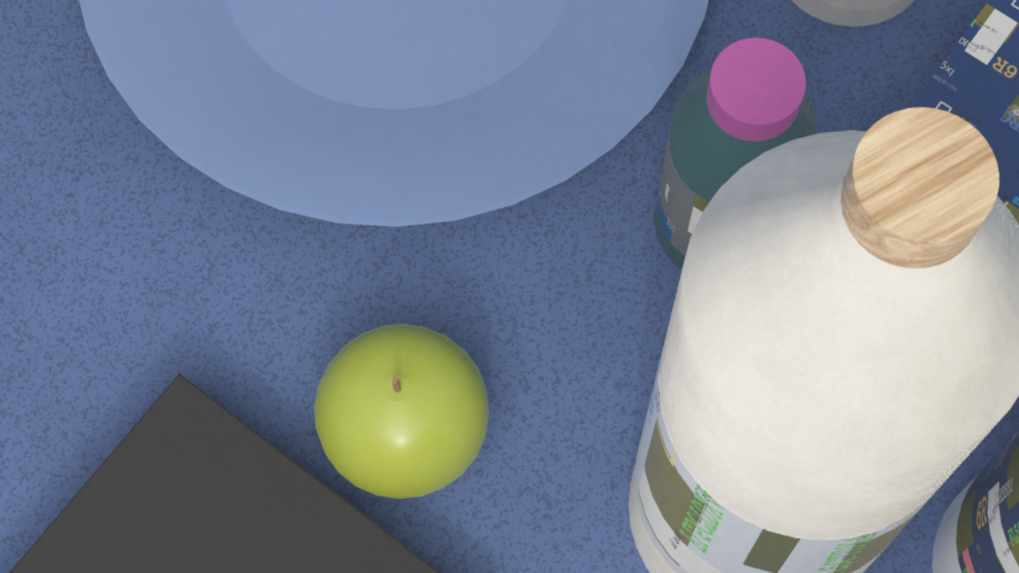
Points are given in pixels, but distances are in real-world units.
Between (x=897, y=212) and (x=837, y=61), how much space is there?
364 mm

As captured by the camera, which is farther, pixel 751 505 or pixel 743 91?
pixel 743 91

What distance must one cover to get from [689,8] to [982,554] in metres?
0.240

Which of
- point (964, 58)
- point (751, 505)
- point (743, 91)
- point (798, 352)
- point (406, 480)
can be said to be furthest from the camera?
point (964, 58)

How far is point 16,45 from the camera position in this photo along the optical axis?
2.482ft

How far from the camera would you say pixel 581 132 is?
72.8 centimetres

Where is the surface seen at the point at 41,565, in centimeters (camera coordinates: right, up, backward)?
(-15.8, -9.4, -66.3)

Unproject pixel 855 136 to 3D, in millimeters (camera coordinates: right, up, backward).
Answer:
(84, 36, -475)

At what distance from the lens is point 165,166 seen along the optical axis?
29.14 inches

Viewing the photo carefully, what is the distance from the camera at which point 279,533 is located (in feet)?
2.186

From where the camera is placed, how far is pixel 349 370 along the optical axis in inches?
26.01

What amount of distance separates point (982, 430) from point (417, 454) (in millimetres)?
238

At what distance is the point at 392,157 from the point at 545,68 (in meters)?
0.069

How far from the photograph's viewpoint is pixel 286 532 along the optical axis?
66.6 centimetres

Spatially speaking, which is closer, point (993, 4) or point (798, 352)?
point (798, 352)

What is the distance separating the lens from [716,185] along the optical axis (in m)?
0.643

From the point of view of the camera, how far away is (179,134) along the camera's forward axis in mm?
726

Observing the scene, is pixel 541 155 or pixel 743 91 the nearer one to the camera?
pixel 743 91

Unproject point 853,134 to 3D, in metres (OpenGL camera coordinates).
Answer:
(0.084, 0.037, -0.481)

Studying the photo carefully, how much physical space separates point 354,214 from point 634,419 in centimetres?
12.6

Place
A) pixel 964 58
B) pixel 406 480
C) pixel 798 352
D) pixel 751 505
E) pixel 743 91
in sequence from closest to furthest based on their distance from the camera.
pixel 798 352 → pixel 751 505 → pixel 743 91 → pixel 406 480 → pixel 964 58

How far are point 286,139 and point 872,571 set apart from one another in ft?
0.869

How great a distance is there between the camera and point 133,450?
676 millimetres
